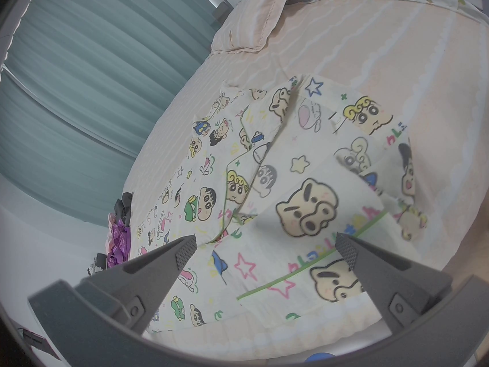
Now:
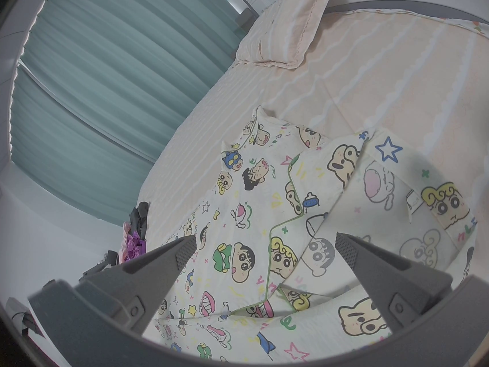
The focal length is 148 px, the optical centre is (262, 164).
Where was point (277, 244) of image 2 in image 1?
[232, 176]
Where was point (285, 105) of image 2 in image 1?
[246, 79]
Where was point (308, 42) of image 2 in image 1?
[271, 28]
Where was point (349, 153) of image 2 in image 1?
[282, 93]
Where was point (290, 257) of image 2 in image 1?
[242, 184]
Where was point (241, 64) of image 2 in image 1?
[216, 54]
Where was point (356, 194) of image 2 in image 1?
[293, 127]
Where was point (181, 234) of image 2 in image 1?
[160, 204]
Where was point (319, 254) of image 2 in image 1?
[265, 178]
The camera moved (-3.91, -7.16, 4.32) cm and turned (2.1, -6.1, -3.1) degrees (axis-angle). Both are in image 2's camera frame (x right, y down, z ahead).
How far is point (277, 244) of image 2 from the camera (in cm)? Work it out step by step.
In image 1: (232, 176)
Lens distortion: too large to triangulate
Estimated depth ≈ 16.3 cm
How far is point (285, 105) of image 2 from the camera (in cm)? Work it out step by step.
In image 1: (246, 79)
Lens distortion: too large to triangulate
Estimated depth ≈ 29.3 cm
